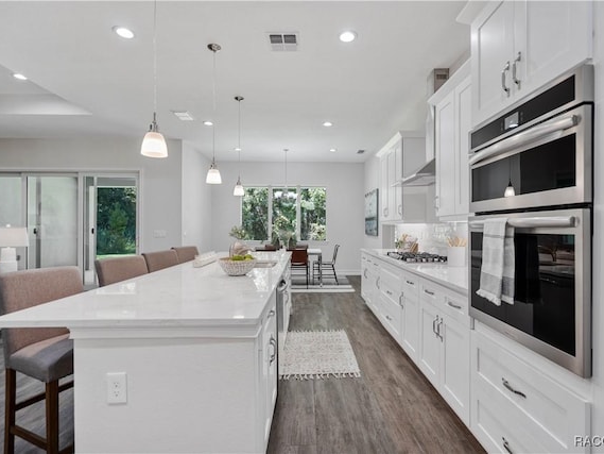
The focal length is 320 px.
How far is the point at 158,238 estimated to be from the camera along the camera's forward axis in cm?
610

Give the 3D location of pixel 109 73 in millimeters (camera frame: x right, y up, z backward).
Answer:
(-2052, 1637, -3479)

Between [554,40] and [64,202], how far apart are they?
731cm

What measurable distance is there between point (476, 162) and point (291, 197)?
668cm

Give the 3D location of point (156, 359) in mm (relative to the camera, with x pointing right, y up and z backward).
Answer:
(-584, -535, -1302)

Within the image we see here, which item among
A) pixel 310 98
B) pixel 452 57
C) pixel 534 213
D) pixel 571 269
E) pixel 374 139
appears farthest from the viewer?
pixel 374 139

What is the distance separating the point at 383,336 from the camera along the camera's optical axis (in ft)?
11.5

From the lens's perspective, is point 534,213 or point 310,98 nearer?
point 534,213

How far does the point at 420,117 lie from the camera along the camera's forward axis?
4.14 metres

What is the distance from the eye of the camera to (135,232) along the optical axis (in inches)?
241

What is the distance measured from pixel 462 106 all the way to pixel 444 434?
223 cm

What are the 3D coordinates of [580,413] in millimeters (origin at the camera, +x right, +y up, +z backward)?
(918, -613, -1015)

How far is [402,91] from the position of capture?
3.78m

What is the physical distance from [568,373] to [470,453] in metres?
0.95

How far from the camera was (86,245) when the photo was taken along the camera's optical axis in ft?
19.9

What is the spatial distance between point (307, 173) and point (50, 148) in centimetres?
524

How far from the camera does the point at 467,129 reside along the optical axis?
2.30 m

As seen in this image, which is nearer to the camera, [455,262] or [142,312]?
[142,312]

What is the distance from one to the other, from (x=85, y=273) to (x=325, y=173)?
5569 millimetres

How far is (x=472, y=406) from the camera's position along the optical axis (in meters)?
1.71

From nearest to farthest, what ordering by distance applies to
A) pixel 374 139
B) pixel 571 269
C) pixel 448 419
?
1. pixel 571 269
2. pixel 448 419
3. pixel 374 139

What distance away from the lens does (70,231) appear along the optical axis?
6091 millimetres

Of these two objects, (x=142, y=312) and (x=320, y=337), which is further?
(x=320, y=337)
